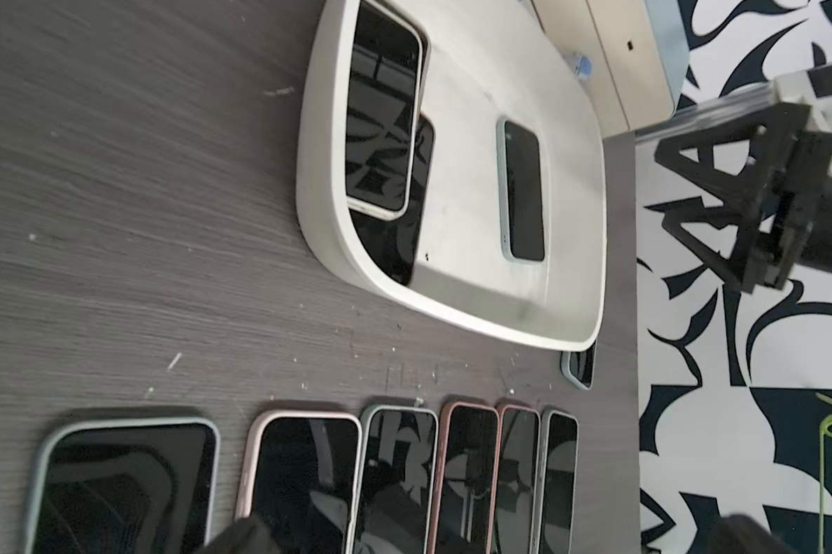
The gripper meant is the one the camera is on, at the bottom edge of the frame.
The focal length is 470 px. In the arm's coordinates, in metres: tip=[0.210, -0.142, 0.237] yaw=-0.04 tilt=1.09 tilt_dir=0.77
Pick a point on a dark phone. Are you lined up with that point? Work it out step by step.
Dark phone: pixel (468, 422)
Going straight down, the gripper lands at: (113, 461)
Error right in the picture: about 0.261 m
Error up in the picture: about 0.007 m
Picture right, in the arm's axes = (cos(yaw), sin(yaw)) = (cos(-0.04), sin(-0.04)) = (0.999, -0.040)
Picture up, in the arm's axes = (-sin(yaw), cos(yaw)) = (0.040, 0.999)
Move = error right * picture right + error up * picture up = 0.261 * (0.999, -0.040) + 0.007 * (0.040, 0.999) = (0.261, -0.003) m
Target = tip + move = (0.210, -0.142) + (0.261, -0.003) = (0.471, -0.145) m
Distance to move = sqrt(0.261^2 + (-0.003)^2) = 0.261 m
Lined up (within 0.02 m)? 0.261 >= 0.02, so no
